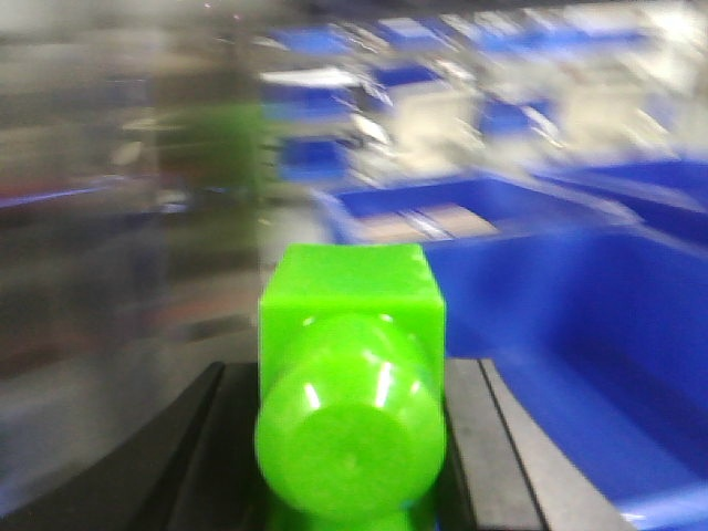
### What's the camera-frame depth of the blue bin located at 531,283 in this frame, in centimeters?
68.6 cm

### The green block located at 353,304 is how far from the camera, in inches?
3.6 in

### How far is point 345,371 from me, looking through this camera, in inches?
3.1 in

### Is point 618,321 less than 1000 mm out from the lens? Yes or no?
yes

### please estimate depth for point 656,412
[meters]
0.579 m

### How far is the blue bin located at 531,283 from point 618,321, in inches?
4.3 in

